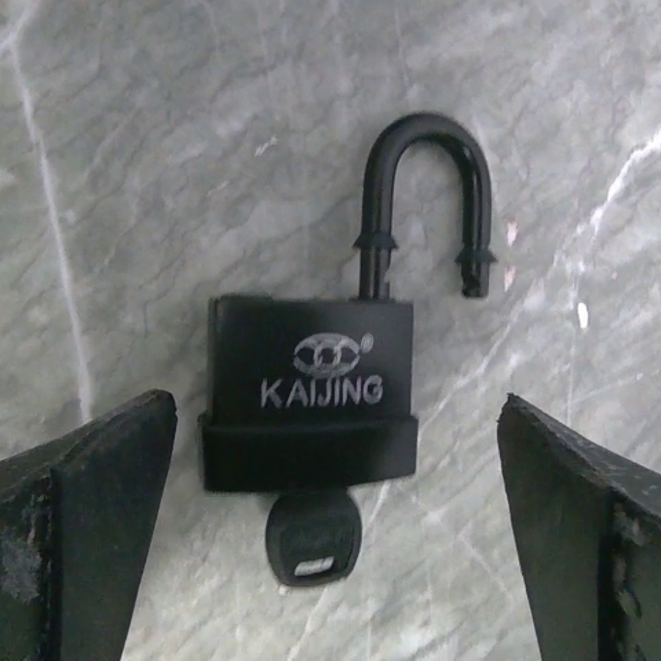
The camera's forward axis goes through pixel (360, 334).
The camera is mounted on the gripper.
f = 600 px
What is the camera-relative position of the black-headed key, in cm, with the axes x right, y down, z forward?
[-1.2, 5.5, 15.9]
Along the camera's axes (x right, y down, z forward), how many cm is the black KAIJING padlock from the gripper's fingertips in x, in y, and in z? Make each value positive if it lies on that axis's positive side of the fingertips.
[-0.7, -0.3, -0.3]
